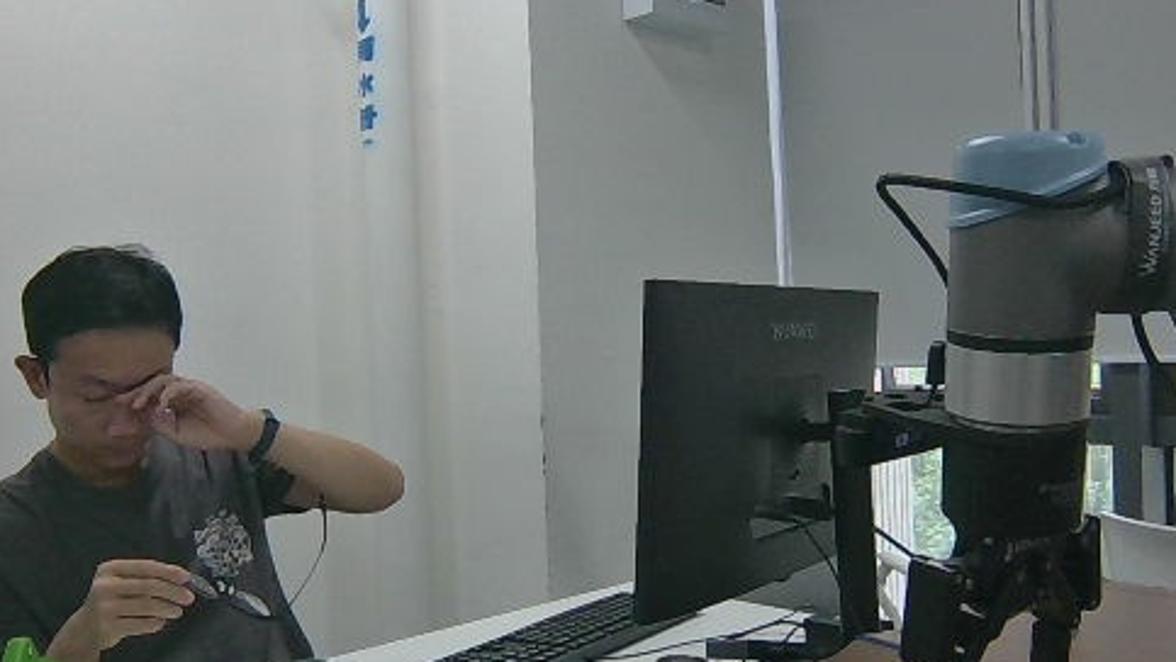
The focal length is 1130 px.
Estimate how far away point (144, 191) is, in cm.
254.4
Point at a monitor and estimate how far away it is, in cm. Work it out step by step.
Location: (741, 361)
Edges: (751, 591), (761, 284)
Apparent span = √((761 − 751)² + (591 − 284)²) = 307 px
Physical span ≈ 31.8 cm
Depth = focal length × physical span / apparent span = 1130 × 31.8 / 307 = 117.0 cm
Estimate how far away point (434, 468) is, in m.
2.702
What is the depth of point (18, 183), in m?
2.354
